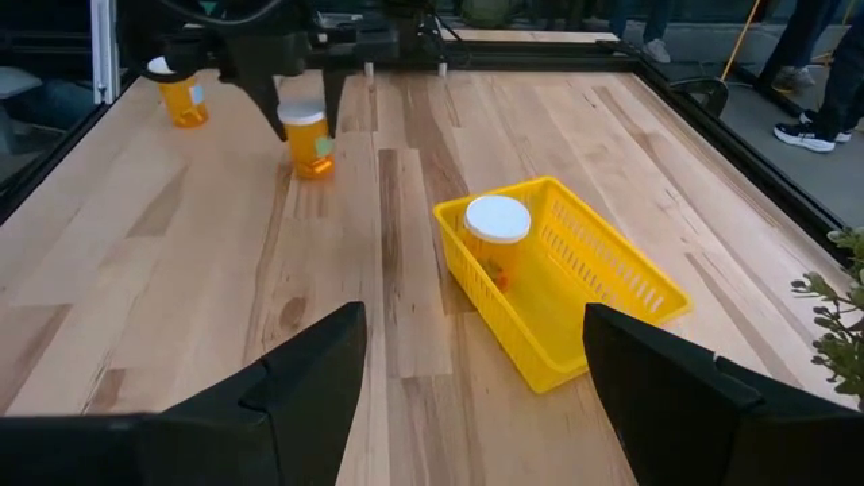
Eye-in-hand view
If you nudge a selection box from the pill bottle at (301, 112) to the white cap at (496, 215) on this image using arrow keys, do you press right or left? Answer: right
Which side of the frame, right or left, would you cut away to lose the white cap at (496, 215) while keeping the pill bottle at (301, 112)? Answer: right
